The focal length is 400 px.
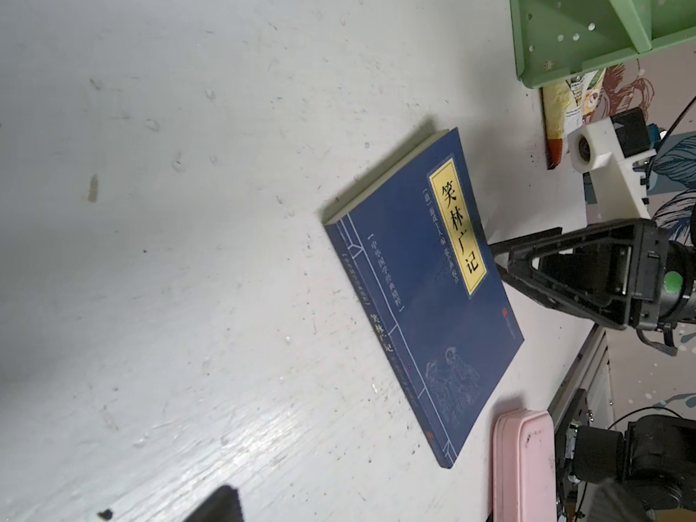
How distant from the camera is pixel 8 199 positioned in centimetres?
13.0

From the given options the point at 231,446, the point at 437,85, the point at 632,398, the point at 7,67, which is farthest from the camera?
the point at 632,398

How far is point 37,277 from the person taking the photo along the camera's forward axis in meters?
0.133

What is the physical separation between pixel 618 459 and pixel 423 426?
325mm

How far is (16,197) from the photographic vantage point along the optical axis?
5.15 inches

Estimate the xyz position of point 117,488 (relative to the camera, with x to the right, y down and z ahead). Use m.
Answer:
(-0.073, 0.070, 0.143)

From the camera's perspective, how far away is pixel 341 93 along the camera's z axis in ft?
0.734

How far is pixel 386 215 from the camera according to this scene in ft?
0.761

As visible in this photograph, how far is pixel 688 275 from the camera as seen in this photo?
0.815 ft

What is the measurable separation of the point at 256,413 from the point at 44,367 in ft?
0.244

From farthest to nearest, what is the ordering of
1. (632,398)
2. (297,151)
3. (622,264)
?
1. (632,398)
2. (622,264)
3. (297,151)

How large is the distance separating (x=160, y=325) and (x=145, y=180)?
0.047m

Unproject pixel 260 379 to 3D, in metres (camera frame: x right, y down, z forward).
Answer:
(-0.036, 0.048, 0.181)

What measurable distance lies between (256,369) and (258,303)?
0.027 meters

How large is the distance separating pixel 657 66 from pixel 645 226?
521 millimetres

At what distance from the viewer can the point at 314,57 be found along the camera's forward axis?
21.1cm

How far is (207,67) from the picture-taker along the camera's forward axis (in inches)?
6.76

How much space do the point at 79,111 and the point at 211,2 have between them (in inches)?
2.71

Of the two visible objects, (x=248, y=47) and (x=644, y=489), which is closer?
(x=248, y=47)

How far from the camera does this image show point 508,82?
1.296 feet

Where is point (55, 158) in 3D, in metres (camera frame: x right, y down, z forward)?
(-0.085, -0.028, 0.137)

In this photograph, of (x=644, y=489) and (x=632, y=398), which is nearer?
(x=644, y=489)

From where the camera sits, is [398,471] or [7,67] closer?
[7,67]
